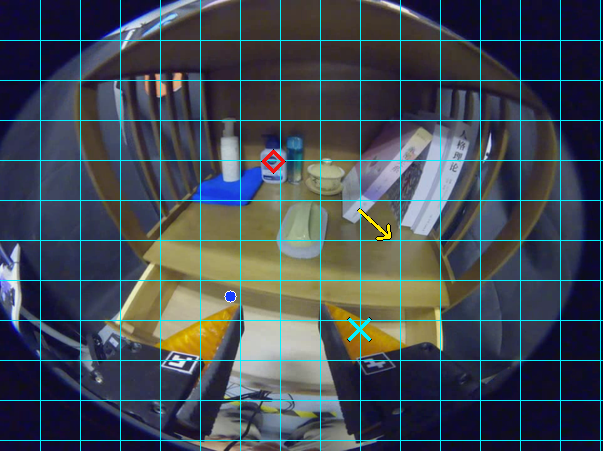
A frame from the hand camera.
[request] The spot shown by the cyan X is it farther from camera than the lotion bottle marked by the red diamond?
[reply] No
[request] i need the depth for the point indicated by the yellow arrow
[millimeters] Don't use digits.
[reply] Three hundred forty-one millimetres
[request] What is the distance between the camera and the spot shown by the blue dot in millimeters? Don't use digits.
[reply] Three hundred forty-nine millimetres
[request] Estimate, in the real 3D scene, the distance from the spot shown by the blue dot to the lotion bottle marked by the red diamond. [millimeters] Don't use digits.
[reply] Three hundred thirty-nine millimetres
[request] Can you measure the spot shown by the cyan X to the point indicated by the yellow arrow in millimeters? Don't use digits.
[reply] Two hundred seventy-three millimetres
